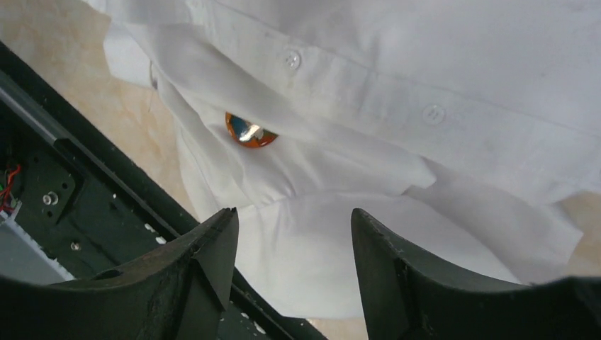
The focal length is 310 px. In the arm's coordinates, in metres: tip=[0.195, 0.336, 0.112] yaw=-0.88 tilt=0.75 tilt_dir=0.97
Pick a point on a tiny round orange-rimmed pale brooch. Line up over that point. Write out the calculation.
Tiny round orange-rimmed pale brooch: pixel (253, 137)
Spot straight below the gripper: (325, 180)
Offset right in the image ≈ -0.056 m
Offset up in the image ≈ 0.033 m
Image right, in the arm's axes = (cos(yaw), sin(yaw)) = (cos(-0.88), sin(-0.88)) = (0.637, -0.771)
Image up, in the arm's axes = (-sin(yaw), cos(yaw)) = (0.771, 0.637)
Move = offset right * image right + offset up * image up = -0.056 * (0.637, -0.771) + 0.033 * (0.771, 0.637) = (-0.010, 0.064) m
Target = tip + move = (0.195, 0.336) + (-0.010, 0.064) = (0.185, 0.400) m
Distance to move = sqrt((-0.010)^2 + 0.064^2) = 0.065 m
Lined up to begin with (within 0.02 m)? 0.065 >= 0.02, so no
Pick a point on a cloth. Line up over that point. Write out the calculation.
Cloth: pixel (420, 69)
Spot straight below the gripper: (325, 180)
Offset right in the image ≈ 0.061 m
Offset up in the image ≈ 0.075 m
Image right, in the arm's axes = (cos(yaw), sin(yaw)) = (cos(-0.88), sin(-0.88)) = (0.637, -0.771)
Image up, in the arm's axes = (-sin(yaw), cos(yaw)) = (0.771, 0.637)
Move = offset right * image right + offset up * image up = 0.061 * (0.637, -0.771) + 0.075 * (0.771, 0.637) = (0.097, 0.001) m
Target = tip + move = (0.195, 0.336) + (0.097, 0.001) = (0.292, 0.337) m
Distance to move = sqrt(0.097^2 + 0.001^2) = 0.097 m
Lined up to begin with (within 0.02 m)? 0.097 >= 0.02, so no
